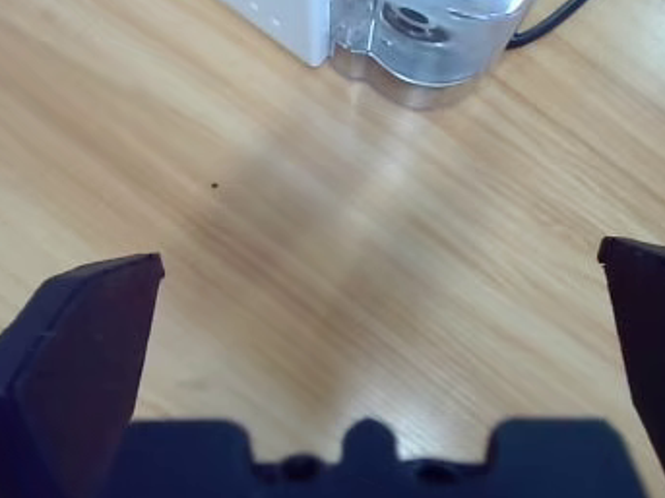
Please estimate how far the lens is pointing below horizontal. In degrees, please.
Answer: 80°
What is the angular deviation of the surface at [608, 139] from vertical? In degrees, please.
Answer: 90°
